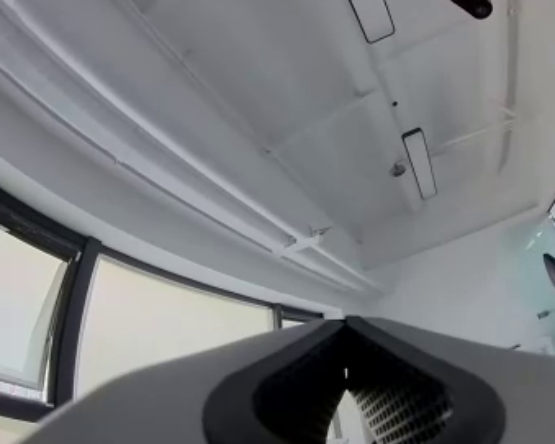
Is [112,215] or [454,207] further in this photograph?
[454,207]

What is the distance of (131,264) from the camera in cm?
147.0

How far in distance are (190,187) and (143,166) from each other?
24.9 cm

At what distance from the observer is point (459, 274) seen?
2869 millimetres

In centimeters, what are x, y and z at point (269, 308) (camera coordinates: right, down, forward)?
(-9.6, 83.6, 238.0)

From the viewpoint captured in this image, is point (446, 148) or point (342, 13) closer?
point (342, 13)

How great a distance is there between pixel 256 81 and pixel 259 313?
6.741ft

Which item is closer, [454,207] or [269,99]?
[269,99]

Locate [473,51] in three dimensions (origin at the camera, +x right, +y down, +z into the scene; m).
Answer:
(1.840, -1.688, 1.582)

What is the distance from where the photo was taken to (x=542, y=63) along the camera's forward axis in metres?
1.37

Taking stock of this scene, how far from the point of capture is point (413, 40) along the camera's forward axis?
5.349 feet

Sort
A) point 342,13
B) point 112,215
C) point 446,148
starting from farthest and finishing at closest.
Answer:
point 446,148
point 342,13
point 112,215

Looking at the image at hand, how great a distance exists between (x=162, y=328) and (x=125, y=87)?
1352 millimetres

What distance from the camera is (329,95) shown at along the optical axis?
2.04 meters

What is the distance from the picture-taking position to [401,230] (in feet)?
12.07

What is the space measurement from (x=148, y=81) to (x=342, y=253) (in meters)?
2.91

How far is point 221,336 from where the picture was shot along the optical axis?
185.6cm

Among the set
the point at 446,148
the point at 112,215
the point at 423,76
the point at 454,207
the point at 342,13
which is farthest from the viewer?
the point at 454,207

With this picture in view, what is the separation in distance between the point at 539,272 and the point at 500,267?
0.57 meters

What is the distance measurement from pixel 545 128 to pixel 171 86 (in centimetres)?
421.9

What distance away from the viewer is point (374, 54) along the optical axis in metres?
1.79

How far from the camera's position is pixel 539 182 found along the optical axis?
91.55 inches

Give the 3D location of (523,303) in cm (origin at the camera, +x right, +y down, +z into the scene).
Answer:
(307.0, 117.9, 215.0)
